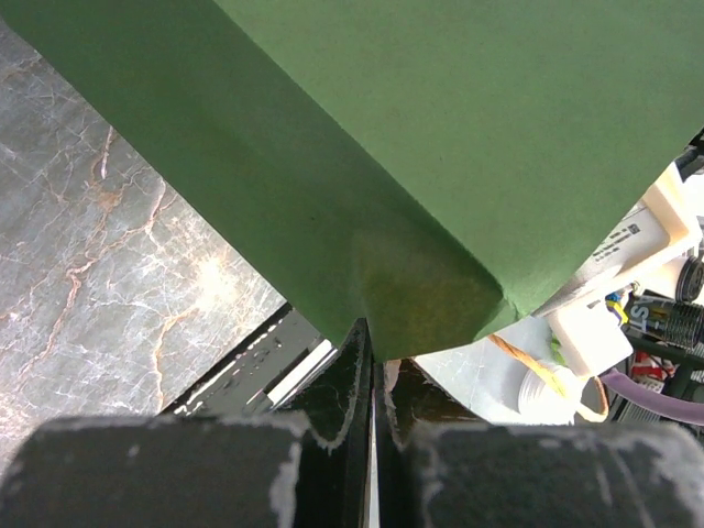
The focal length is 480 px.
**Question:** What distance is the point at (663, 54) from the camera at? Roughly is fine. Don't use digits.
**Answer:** ten centimetres

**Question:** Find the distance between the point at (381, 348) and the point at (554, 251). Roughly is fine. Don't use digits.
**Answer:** four centimetres

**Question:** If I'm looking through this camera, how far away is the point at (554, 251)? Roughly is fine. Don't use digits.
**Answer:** nine centimetres

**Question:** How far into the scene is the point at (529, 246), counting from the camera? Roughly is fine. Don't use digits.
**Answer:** nine centimetres

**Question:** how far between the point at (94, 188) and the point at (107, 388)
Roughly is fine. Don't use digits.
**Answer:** twelve centimetres

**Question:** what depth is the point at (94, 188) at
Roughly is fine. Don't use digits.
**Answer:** twenty-seven centimetres

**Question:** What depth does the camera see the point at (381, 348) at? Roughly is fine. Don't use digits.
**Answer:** eleven centimetres

